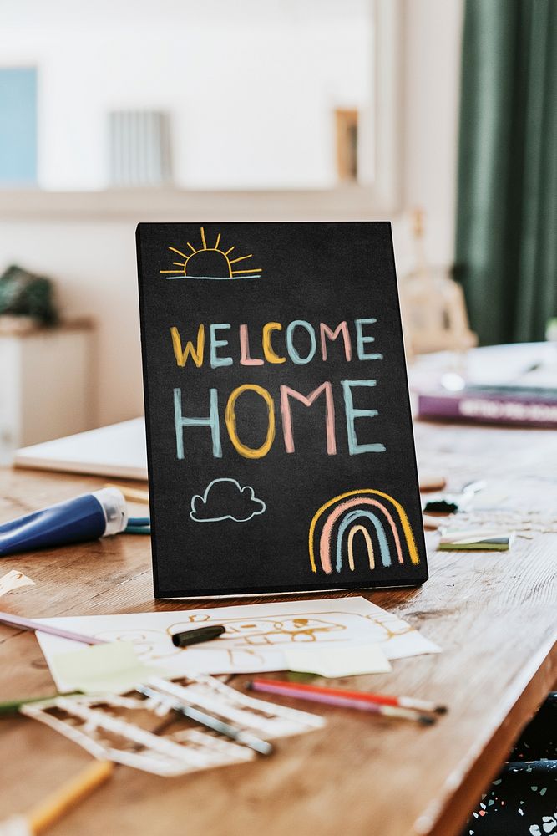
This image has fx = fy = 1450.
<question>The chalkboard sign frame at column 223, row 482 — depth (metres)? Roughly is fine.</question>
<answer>I'd estimate 1.20 m.</answer>
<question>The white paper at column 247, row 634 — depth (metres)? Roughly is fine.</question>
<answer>I'd estimate 1.10 m.</answer>
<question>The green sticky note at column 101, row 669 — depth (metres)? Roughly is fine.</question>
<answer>I'd estimate 1.02 m.</answer>
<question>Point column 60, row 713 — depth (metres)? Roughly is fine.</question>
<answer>I'd estimate 0.96 m.</answer>
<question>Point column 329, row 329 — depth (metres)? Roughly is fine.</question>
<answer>I'd estimate 1.25 m.</answer>
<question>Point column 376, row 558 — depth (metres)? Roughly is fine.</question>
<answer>I'd estimate 1.21 m.</answer>
